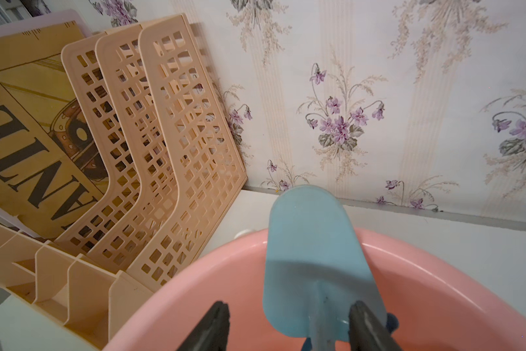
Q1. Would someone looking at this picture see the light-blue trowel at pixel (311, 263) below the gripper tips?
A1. no

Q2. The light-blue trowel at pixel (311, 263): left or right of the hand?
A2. right

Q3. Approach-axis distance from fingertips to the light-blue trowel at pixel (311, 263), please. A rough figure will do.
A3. 0.04 metres

